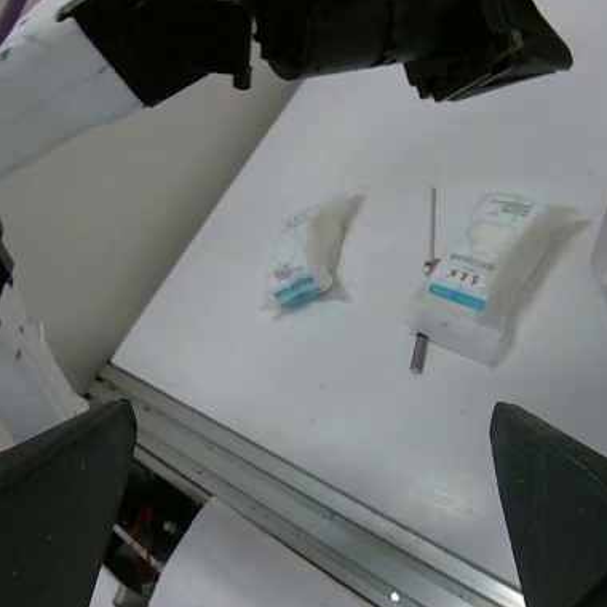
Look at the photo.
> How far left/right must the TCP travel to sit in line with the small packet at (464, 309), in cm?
right 12.1 centimetres
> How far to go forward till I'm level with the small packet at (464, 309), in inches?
12.0 inches
